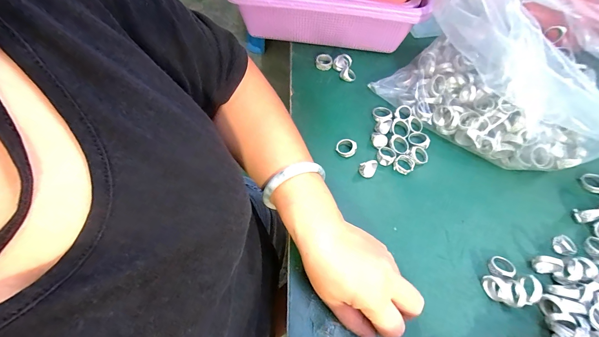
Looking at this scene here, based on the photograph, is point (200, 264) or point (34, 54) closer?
point (34, 54)

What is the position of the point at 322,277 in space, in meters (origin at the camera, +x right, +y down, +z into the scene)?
(0.019, 0.092, 0.238)

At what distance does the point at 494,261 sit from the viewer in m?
0.299

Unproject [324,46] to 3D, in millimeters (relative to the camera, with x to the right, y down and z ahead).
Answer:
(40, -198, 463)

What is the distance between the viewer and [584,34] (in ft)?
1.178

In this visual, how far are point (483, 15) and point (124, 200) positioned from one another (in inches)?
14.10

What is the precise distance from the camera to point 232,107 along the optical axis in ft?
0.915

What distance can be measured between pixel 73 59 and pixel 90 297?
0.114 meters

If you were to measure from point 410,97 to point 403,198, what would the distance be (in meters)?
0.152

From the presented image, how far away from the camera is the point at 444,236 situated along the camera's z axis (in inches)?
12.50

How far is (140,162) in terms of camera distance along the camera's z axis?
0.157 meters

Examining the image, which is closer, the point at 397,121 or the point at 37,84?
the point at 37,84

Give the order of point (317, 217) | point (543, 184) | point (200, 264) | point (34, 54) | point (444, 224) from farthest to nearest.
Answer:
point (543, 184)
point (444, 224)
point (317, 217)
point (200, 264)
point (34, 54)

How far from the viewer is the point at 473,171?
0.362m

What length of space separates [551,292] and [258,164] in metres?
0.316

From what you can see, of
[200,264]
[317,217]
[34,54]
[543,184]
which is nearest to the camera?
[34,54]

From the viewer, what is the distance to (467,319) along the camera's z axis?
0.274 meters

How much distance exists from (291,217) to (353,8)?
0.979 ft

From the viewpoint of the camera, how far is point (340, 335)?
260 millimetres

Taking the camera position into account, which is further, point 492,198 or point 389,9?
point 389,9

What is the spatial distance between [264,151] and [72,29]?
16.3 cm

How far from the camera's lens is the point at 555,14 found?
0.400m

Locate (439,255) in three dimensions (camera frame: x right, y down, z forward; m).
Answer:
(0.150, 0.093, 0.305)
